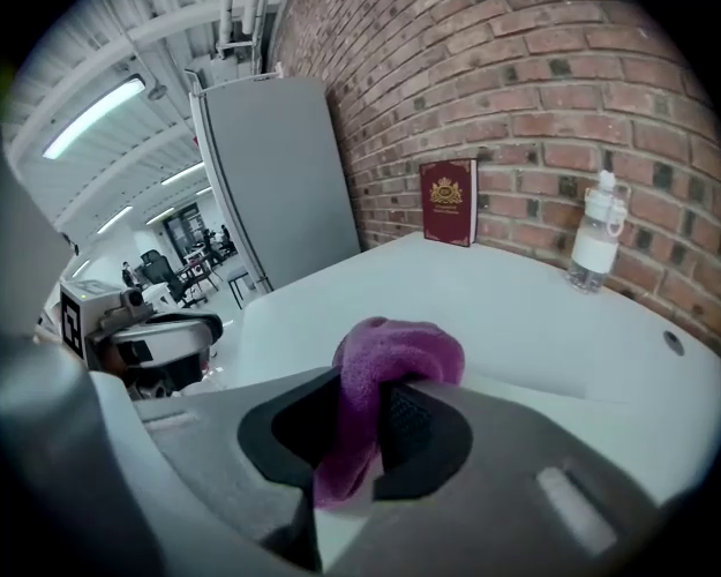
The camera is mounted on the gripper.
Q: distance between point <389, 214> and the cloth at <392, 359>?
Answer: 70.2 cm
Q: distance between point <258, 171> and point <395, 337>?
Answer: 77.1 cm
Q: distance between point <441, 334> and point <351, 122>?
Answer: 88.8 cm
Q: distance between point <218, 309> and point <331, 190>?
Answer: 236.2 cm
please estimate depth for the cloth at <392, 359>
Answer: 9.0 cm
